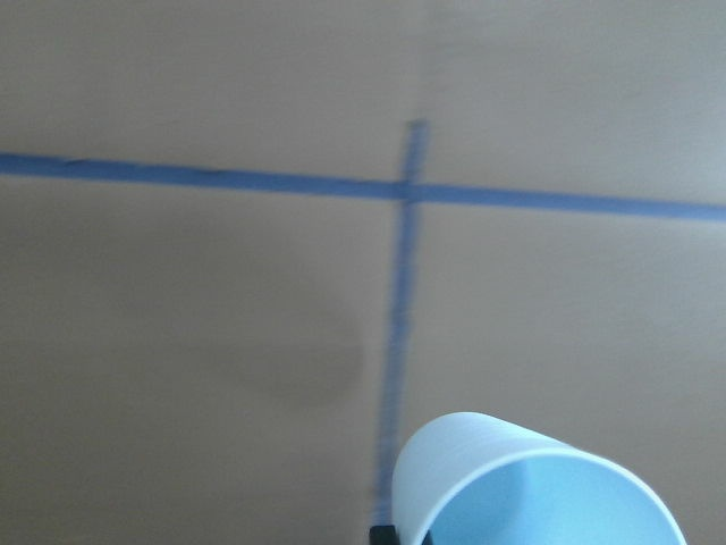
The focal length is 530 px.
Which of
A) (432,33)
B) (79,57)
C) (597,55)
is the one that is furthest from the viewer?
(597,55)

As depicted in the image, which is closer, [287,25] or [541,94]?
[287,25]

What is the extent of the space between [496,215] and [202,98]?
0.160 meters

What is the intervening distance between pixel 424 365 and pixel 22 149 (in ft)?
0.710

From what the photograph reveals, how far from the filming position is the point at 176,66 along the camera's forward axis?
0.811 feet

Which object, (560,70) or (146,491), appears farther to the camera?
(560,70)

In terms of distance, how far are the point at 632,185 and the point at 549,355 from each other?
10.8 cm

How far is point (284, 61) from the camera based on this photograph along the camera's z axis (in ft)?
0.839

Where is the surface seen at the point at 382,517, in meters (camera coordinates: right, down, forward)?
(0.010, 0.126, 0.275)

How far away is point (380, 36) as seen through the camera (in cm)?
26.4

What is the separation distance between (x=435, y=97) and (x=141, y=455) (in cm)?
22.8

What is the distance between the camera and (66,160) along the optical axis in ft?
0.793

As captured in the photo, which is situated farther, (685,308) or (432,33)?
(685,308)

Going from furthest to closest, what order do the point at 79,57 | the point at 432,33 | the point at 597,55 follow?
the point at 597,55 > the point at 432,33 > the point at 79,57

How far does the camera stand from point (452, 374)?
0.916 ft

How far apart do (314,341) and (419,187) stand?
0.095m

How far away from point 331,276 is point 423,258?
0.050m

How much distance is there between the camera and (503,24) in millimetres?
281

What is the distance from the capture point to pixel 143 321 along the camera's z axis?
0.247m

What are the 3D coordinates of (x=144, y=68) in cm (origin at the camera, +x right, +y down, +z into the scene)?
(-10.2, -9.6, 24.5)

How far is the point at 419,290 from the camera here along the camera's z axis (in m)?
0.276

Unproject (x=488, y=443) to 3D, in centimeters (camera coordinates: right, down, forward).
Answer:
(4.8, 6.4, 20.2)

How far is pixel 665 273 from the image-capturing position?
30.4 cm
